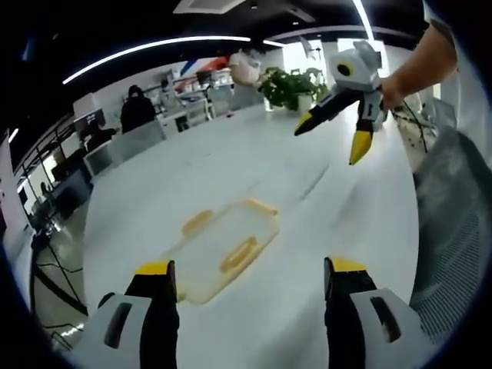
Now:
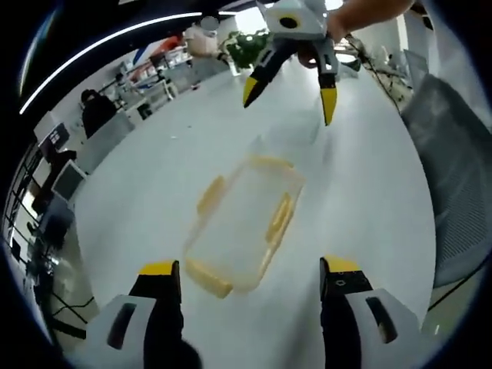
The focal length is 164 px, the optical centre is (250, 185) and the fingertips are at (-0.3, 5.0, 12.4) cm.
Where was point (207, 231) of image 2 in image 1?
[184, 250]
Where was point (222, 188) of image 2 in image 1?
[208, 220]
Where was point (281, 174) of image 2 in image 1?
[261, 219]
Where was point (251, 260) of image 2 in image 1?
[205, 281]
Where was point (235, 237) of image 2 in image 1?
[202, 261]
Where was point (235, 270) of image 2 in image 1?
[191, 286]
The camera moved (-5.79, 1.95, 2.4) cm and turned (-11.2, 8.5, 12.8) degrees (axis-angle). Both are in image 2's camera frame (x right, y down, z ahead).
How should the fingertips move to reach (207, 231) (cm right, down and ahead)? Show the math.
In image 1: (184, 250)
Lens distortion: too large to triangulate
Estimated depth ≈ 20.3 cm
Right of the camera ≈ -5.5 cm
Down from the camera ≈ 6.0 cm
From the fingertips = (right, down, depth) - fingertips = (-5.5, 6.0, 20.3) - (-0.3, 5.0, 12.4) = (-5.2, 1.0, 7.9) cm
If I closed now, would that point be between the fingertips? no
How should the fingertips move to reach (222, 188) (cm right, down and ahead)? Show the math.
In image 1: (208, 220)
Lens distortion: small
With the camera's turn undone = (208, 220) rotated by (11.2, -8.5, -12.8) degrees = (188, 200)
Disparity in x = 188 - 222 = -34 px
Pixels from centre = 188 - 250 = -62 px
Depth = (focal length · move right - pixels from centre · move ahead) / disparity = (164 · (-5.79) - (-62) · 2.4) / (-34) = (-949.56 - (-148.8)) / (-34) = -800.76 / (-34) = 23.6 cm
Right of the camera = (x - centre x) · depth / focal length = (222 - 250) · 23.6 / 164 = -4.0 cm
Down from the camera = (y - centre y) · depth / focal length = (188 - 185) · 23.6 / 164 = 0.4 cm
From the fingertips = (right, down, depth) - fingertips = (-4.0, 0.4, 23.6) - (-0.3, 5.0, 12.4) = (-3.7, -4.6, 11.2) cm
If I closed now, would that point be between the fingertips? no
